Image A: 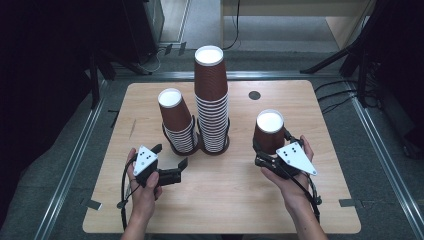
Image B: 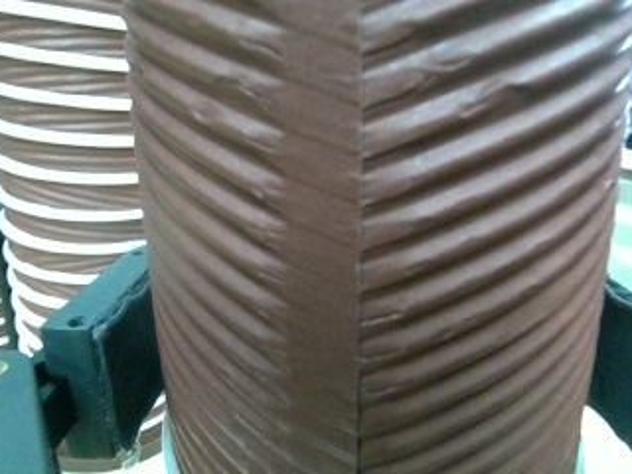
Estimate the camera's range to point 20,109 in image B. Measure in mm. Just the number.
164
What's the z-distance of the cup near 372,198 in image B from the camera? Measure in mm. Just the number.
41
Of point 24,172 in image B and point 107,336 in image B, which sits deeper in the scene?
point 24,172 in image B
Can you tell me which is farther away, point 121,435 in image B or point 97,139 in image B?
point 97,139 in image B
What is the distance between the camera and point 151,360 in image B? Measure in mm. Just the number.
78
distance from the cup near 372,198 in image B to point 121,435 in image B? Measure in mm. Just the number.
59
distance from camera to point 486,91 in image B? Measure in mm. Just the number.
41
